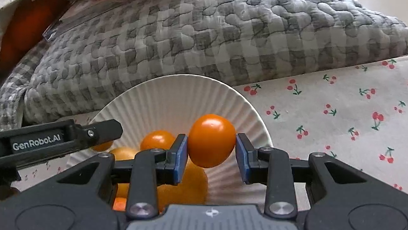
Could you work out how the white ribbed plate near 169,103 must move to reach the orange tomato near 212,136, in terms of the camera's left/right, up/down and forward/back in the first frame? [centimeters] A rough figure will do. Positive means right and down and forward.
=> (+4, +1, -9)
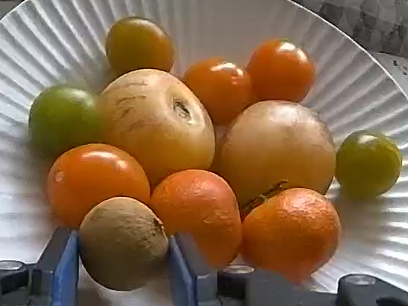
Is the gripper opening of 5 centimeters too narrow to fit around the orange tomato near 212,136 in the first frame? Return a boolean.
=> false
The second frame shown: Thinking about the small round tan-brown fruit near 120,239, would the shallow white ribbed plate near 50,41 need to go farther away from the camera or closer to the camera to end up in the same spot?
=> closer
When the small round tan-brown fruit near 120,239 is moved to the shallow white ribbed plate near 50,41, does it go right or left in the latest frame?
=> left
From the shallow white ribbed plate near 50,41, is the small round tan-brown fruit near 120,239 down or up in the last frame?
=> down
